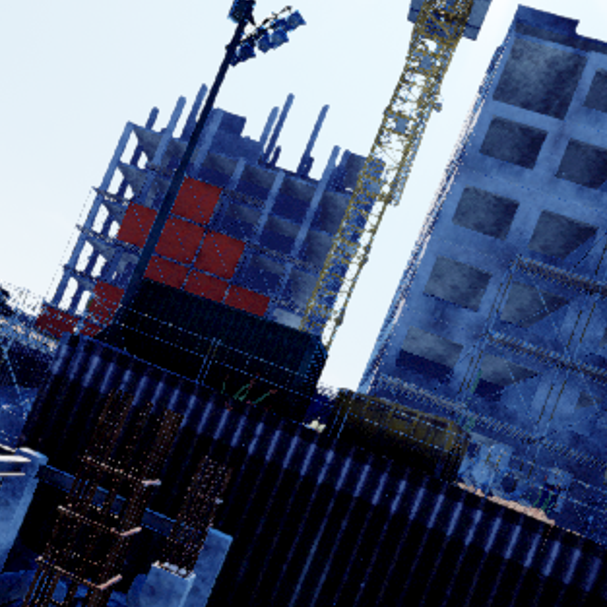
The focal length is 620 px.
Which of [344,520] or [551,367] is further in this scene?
[551,367]

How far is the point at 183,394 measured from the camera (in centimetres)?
1674

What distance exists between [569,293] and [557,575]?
67.5 ft

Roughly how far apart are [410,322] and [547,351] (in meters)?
6.56

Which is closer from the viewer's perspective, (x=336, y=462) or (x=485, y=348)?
(x=336, y=462)

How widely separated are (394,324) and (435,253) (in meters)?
4.17

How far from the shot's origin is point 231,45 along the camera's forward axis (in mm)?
20094

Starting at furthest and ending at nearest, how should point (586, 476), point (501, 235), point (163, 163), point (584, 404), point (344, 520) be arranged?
point (163, 163) → point (501, 235) → point (584, 404) → point (586, 476) → point (344, 520)

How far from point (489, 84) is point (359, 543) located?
107 feet

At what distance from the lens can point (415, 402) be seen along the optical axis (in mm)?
32274

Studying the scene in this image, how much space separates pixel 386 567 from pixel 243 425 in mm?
5232

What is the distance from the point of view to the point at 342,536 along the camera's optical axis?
51.4 feet

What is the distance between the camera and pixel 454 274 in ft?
122

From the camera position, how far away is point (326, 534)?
15793 mm

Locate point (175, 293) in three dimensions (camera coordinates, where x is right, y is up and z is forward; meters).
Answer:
(-4.00, 0.24, 19.09)

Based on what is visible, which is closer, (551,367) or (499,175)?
(551,367)

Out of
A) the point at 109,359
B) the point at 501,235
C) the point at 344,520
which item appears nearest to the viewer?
the point at 344,520

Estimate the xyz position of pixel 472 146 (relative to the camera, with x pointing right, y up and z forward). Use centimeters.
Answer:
(856, 787, 3575)

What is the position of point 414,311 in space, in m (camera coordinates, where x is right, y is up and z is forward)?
(5.55, -0.62, 33.50)

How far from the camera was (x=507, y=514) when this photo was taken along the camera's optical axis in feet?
52.3

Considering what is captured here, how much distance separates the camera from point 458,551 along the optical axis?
1564cm

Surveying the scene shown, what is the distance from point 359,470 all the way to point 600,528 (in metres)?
15.9

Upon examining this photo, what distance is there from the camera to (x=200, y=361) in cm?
1834
